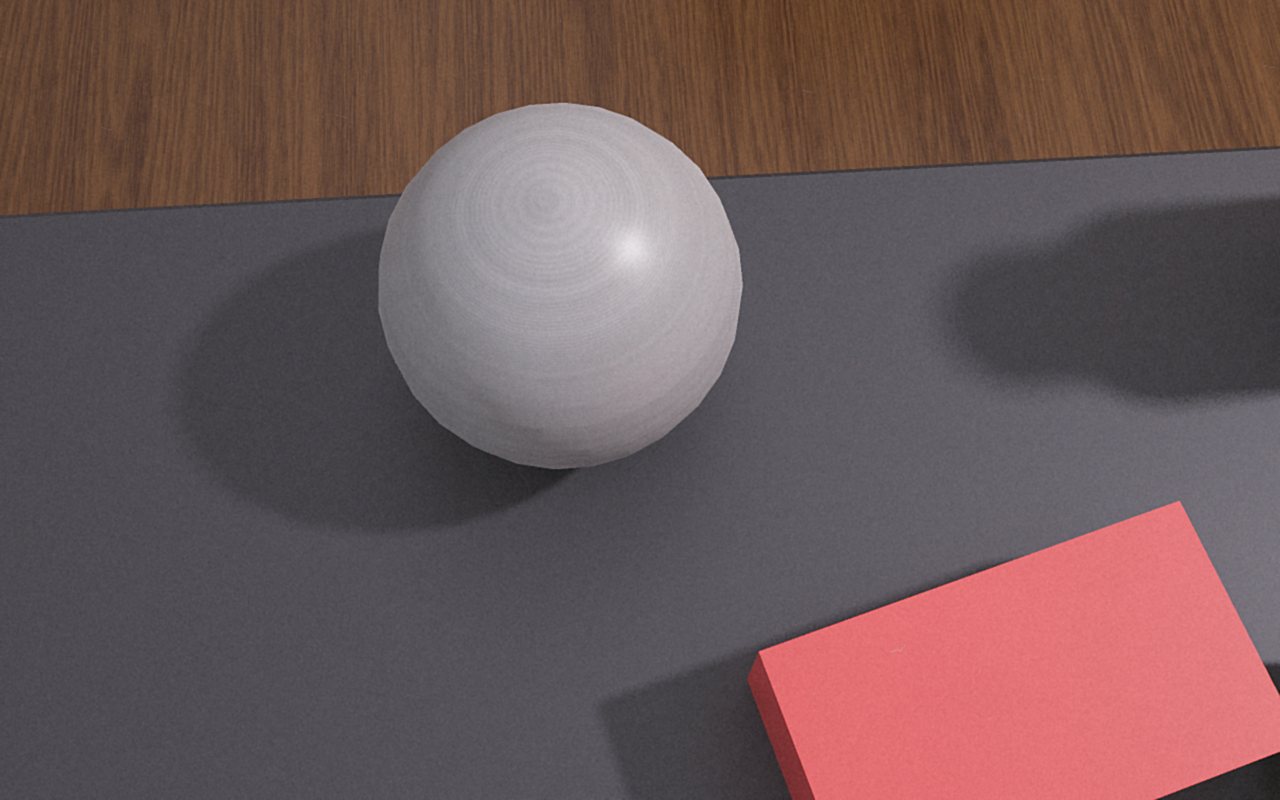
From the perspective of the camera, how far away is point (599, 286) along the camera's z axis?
0.710 feet

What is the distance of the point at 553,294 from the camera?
0.216 m

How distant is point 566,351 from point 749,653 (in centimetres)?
7.7

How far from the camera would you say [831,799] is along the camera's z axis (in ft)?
0.722

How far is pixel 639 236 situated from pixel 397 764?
0.361 ft

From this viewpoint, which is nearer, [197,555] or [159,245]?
[197,555]

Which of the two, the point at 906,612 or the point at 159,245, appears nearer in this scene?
the point at 906,612

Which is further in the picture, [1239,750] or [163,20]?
[163,20]

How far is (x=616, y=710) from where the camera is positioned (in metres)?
0.255

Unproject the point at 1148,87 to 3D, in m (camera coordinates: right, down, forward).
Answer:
(0.486, -0.299, 1.286)

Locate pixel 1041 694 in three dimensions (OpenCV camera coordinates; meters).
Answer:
(0.067, 0.049, 0.226)

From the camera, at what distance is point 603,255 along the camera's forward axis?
21.7 cm

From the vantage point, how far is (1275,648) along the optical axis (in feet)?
0.847

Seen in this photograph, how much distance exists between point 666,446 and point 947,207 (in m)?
0.082

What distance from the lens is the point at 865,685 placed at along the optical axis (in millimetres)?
226

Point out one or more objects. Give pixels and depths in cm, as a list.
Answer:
- ball (559, 286): 21.6 cm

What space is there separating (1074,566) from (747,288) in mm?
91

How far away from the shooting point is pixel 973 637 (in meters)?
0.229
